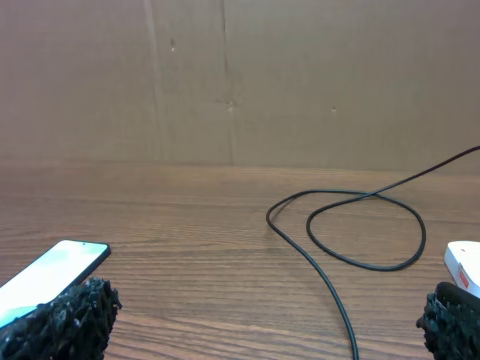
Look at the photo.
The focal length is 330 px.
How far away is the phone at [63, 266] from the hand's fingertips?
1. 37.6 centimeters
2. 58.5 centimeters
1
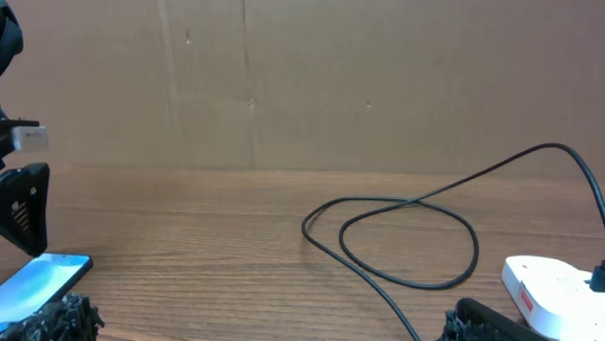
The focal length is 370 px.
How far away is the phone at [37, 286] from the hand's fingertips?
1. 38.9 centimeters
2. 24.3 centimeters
1
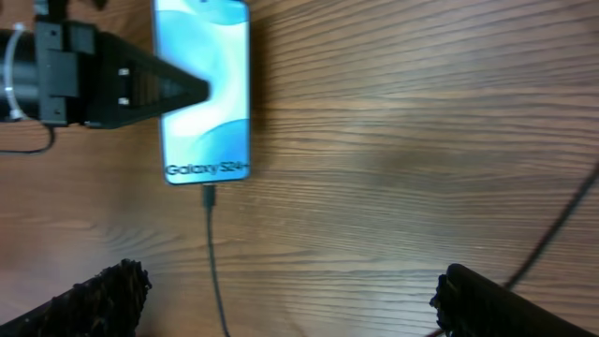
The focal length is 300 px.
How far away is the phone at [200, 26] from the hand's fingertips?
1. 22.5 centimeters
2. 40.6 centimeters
1
